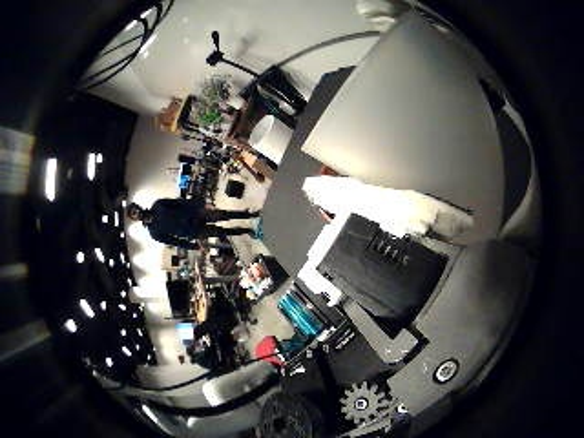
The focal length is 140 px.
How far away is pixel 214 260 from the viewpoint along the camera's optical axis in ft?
10.200

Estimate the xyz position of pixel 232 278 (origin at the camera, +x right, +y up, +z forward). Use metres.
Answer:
(-0.955, -1.016, 2.034)

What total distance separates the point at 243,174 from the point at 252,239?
5.590 ft

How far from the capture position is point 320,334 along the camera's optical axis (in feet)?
1.460

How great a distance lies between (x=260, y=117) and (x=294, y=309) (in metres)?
1.380

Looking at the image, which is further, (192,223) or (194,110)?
(192,223)

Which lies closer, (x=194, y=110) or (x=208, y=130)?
(x=194, y=110)

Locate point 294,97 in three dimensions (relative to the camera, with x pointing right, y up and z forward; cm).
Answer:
(1.5, 66.5, 64.2)

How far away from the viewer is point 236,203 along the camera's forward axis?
3.285 m

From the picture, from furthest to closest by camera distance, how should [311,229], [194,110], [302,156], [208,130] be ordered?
[208,130] > [194,110] > [302,156] > [311,229]

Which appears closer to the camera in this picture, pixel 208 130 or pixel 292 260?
pixel 292 260

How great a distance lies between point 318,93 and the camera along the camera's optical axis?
0.495 meters

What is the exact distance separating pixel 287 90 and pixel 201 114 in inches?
28.06

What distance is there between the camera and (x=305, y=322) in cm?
48.5

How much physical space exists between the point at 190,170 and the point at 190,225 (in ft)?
12.030

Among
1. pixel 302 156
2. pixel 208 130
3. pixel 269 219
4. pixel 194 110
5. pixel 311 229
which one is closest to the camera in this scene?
pixel 311 229

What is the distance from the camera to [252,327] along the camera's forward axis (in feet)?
7.219

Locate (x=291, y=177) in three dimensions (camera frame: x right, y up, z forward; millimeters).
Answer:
(-4, 149, 545)

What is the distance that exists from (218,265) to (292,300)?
2899 millimetres

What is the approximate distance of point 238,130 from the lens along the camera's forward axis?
0.971 meters

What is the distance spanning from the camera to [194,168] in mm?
4055

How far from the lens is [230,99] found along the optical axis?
2.756 ft

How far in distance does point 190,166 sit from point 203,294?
438.8 centimetres
